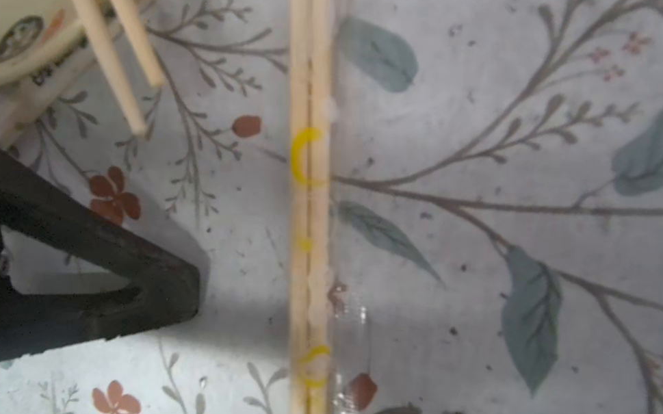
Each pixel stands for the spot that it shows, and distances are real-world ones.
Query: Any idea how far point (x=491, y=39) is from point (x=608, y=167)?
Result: ~1.4 inches
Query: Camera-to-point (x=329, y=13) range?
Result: ~4.4 inches
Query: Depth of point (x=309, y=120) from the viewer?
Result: ~4.5 inches
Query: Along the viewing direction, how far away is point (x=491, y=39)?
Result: ~4.1 inches
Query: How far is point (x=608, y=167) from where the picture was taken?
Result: ~4.0 inches
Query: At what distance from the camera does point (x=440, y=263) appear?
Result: ~4.3 inches
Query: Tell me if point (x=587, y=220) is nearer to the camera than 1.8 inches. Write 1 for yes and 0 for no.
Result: 0
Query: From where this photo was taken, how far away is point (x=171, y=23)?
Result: ~4.9 inches
